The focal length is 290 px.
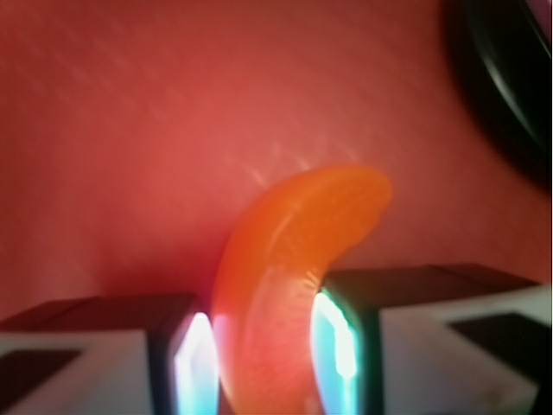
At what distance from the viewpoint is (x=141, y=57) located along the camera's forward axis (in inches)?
3.20

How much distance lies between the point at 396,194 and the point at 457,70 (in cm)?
4.6

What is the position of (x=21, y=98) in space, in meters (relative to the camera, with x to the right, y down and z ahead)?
(-0.073, -0.035, 0.079)

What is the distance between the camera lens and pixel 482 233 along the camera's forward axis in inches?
3.42

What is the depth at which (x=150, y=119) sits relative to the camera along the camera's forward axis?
81 millimetres

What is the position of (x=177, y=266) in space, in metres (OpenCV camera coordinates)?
(-0.024, 0.016, 0.081)

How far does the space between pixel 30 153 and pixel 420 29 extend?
126 mm

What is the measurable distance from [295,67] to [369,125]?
28mm

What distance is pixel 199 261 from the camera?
0.268 ft

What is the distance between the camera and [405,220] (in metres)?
0.085

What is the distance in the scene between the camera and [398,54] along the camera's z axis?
0.085 metres

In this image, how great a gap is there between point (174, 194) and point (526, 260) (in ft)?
0.382

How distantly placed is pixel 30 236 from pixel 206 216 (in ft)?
0.173

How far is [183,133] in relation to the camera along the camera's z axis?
0.082 m

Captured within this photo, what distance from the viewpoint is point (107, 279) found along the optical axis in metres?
0.080

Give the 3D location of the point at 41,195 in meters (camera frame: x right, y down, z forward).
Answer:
(-0.065, -0.005, 0.079)

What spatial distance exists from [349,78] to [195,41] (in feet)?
0.155

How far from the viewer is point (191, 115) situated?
3.22 inches
